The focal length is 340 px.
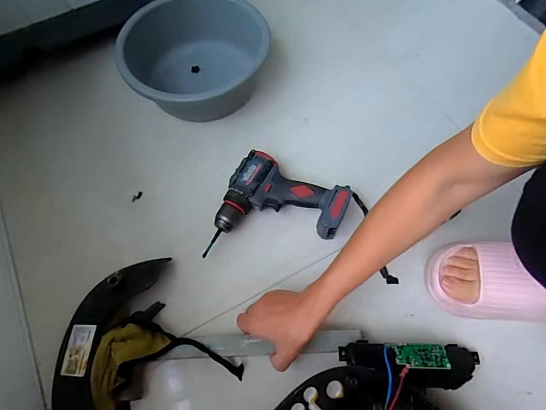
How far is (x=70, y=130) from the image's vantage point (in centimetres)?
67.4

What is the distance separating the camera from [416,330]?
504 millimetres

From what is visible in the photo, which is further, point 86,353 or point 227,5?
point 227,5

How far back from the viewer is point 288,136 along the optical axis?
65.6 cm

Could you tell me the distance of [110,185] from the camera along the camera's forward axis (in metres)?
0.619

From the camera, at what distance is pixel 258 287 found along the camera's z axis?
1.802ft

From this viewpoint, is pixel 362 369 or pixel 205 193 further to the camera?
pixel 205 193

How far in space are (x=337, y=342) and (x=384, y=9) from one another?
2.444ft

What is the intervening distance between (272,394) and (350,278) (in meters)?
0.212

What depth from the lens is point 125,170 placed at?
0.621 metres

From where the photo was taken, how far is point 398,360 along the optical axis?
1.378 feet

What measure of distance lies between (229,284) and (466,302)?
35.1 cm

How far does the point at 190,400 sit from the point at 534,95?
0.511m

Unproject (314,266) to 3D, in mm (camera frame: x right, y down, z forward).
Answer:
(67, 100, 554)

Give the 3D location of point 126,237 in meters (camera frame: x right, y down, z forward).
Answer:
(-0.249, 0.055, 0.579)

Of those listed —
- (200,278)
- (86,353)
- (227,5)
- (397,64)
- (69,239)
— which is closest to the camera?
(86,353)

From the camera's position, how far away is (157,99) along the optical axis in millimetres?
576

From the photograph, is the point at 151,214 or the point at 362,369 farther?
the point at 151,214

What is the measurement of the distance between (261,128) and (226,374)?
421 mm

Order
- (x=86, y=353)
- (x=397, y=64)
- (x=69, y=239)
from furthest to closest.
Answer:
(x=397, y=64)
(x=69, y=239)
(x=86, y=353)

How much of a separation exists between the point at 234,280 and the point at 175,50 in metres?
0.489

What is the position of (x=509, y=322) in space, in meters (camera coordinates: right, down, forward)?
(0.347, 0.172, 0.502)

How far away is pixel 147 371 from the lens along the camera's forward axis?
0.483 meters
